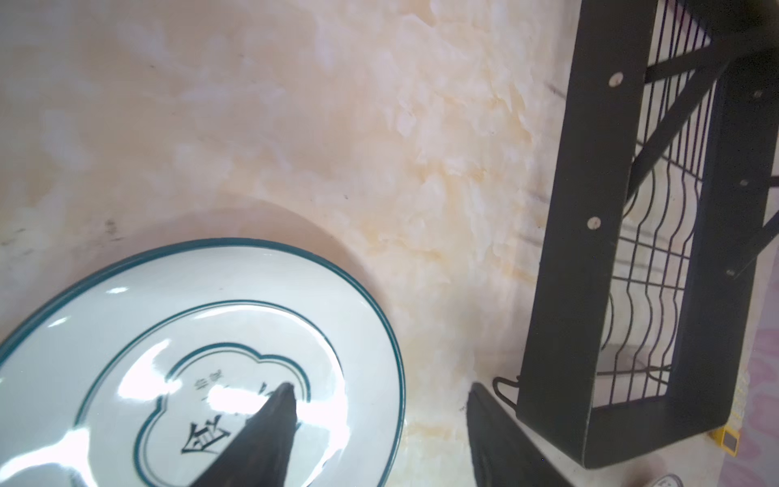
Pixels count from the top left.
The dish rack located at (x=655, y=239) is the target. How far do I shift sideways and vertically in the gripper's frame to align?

Right 30.6cm; down 4.1cm

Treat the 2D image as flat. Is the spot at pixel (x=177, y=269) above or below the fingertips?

Above

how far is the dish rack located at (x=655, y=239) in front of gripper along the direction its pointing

About 20.2cm

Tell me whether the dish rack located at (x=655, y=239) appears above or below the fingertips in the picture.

Above

